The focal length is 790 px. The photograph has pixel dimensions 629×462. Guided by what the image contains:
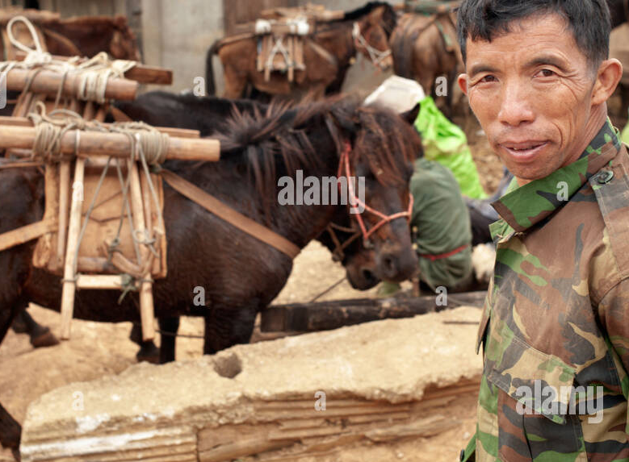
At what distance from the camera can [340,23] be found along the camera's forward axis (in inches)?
463

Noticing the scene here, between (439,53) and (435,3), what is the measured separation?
76cm

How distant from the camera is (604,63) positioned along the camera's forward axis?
1.44 m

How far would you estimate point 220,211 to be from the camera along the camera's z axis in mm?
3908

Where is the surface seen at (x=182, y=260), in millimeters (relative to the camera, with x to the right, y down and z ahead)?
(-648, 143, 3900)

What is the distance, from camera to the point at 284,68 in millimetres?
11385

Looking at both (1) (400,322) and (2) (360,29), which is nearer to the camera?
(1) (400,322)

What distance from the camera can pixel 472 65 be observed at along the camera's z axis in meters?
1.47

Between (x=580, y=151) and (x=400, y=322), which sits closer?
(x=580, y=151)

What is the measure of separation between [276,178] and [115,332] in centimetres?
237

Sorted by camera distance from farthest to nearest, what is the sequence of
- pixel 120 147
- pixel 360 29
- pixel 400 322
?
pixel 360 29
pixel 400 322
pixel 120 147

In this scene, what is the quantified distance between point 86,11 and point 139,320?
1094 cm

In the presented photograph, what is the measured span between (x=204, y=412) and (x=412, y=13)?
9.21 meters

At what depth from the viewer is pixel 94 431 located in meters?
3.39

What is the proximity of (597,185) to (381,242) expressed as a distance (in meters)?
2.64

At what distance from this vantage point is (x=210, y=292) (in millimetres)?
4005

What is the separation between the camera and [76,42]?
10157 mm

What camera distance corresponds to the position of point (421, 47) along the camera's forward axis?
1125 centimetres

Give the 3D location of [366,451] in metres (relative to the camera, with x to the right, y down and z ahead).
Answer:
(0.24, 1.04, 3.74)

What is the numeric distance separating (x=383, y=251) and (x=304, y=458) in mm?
1096

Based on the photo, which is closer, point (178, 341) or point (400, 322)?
point (400, 322)

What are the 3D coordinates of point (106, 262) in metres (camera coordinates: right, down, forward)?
(-0.95, 0.14, 3.64)

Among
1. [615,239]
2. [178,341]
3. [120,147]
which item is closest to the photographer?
[615,239]
